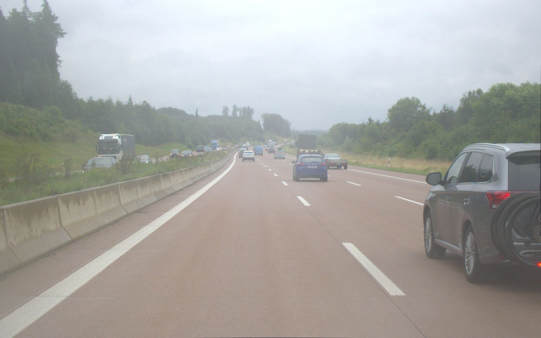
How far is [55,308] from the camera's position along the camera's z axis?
9.48 meters

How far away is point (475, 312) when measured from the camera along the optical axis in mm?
9430

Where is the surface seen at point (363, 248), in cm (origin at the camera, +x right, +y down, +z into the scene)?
(151, 132, 1540)

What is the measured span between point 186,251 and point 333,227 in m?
5.65

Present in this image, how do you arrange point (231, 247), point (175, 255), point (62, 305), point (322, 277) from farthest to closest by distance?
point (231, 247), point (175, 255), point (322, 277), point (62, 305)

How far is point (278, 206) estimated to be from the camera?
27370 millimetres

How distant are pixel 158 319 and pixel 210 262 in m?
4.50

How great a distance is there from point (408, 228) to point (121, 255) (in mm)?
7541

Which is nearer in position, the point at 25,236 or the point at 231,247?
the point at 25,236

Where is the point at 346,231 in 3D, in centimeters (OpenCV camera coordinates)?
(151, 127, 1875)

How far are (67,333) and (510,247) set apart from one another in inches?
182

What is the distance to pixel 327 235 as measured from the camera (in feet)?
58.9

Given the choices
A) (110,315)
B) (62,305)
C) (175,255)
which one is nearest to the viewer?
(110,315)

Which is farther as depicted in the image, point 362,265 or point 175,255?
point 175,255

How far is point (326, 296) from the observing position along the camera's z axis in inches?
412

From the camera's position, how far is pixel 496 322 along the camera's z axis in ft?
28.9

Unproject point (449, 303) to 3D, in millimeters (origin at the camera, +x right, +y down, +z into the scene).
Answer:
(1866, 1415, 9955)

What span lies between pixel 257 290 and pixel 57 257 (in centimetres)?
431

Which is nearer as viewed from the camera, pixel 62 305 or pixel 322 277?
pixel 62 305

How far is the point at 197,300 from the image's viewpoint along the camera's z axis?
10.00 metres

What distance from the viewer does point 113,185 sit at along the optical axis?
21.5m

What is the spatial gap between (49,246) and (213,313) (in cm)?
550

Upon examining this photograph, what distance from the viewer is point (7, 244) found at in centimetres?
1223
